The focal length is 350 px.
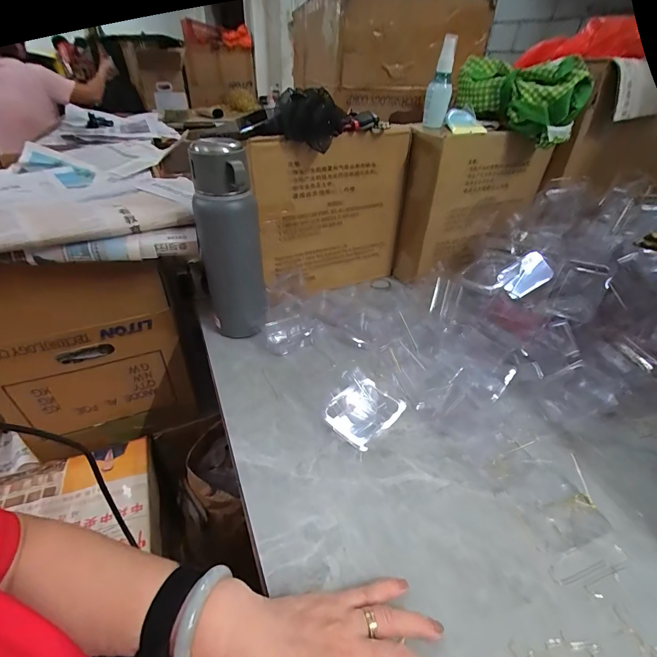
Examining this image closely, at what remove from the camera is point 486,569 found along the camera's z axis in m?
0.313

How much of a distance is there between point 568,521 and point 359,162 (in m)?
0.555

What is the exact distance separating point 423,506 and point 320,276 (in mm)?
435

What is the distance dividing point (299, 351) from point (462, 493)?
0.291 m

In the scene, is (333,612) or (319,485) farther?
(319,485)

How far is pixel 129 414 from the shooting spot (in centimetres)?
74.6

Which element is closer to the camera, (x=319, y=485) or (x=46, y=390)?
(x=319, y=485)

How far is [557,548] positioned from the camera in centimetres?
33.1

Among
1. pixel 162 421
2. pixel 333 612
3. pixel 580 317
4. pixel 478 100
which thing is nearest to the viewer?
pixel 333 612

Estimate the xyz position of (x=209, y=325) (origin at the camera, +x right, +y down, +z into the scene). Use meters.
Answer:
(-0.196, -0.005, 0.575)

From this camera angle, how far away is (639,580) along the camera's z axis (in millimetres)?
310

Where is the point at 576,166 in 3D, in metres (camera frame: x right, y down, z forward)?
(0.461, -0.301, 0.646)

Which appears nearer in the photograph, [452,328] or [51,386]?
[452,328]

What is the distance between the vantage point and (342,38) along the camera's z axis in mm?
641

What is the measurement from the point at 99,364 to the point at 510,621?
711 millimetres

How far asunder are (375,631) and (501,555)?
14.2 cm

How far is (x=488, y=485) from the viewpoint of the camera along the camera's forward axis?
380 mm

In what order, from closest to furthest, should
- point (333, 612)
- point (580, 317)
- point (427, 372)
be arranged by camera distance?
1. point (333, 612)
2. point (427, 372)
3. point (580, 317)

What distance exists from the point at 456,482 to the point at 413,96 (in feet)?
2.501

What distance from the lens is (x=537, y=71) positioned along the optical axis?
0.553 m

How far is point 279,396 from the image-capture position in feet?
1.575

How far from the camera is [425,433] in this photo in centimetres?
42.8

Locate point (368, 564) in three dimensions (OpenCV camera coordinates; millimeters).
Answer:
(36, 213, 314)
